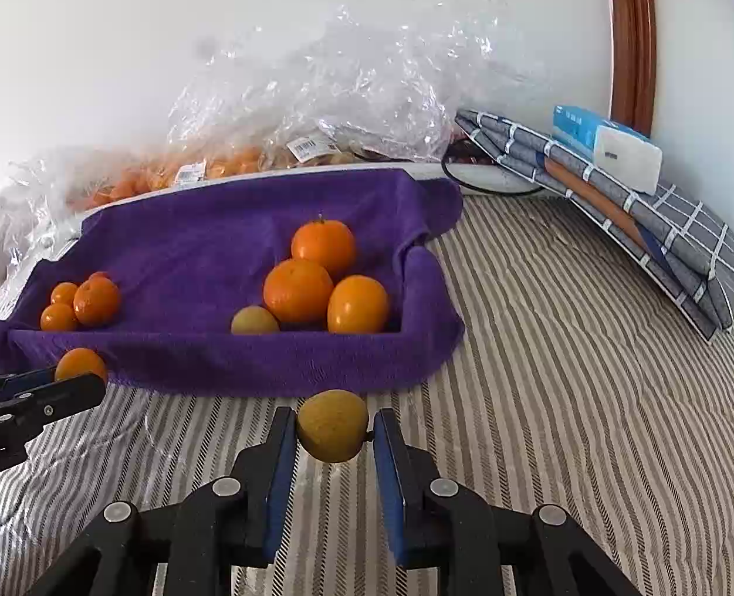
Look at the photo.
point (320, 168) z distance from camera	0.34 meters
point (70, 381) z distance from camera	0.13 meters
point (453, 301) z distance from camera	0.23 meters
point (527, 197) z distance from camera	0.34 meters
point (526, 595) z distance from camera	0.05 meters
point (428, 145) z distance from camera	0.31 meters
